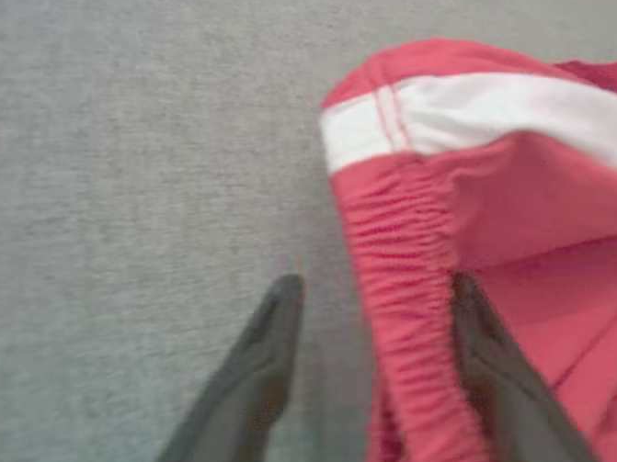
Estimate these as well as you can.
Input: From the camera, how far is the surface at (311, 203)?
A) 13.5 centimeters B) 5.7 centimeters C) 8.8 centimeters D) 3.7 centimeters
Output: A)
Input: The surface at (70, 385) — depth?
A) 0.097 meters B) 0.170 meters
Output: A)
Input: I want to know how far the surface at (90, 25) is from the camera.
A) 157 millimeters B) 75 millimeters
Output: A)
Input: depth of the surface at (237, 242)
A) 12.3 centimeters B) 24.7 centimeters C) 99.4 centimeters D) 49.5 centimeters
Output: A)
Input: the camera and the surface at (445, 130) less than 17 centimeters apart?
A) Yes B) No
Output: A)
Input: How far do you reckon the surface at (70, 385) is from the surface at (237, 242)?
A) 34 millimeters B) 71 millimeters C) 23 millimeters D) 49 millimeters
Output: D)
